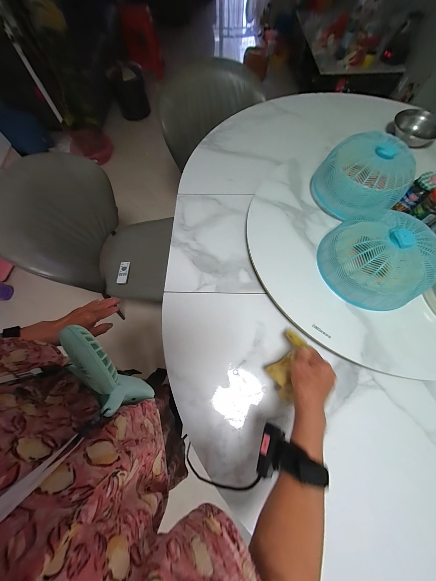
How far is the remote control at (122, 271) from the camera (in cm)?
91.3
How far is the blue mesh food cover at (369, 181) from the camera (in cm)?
53.2
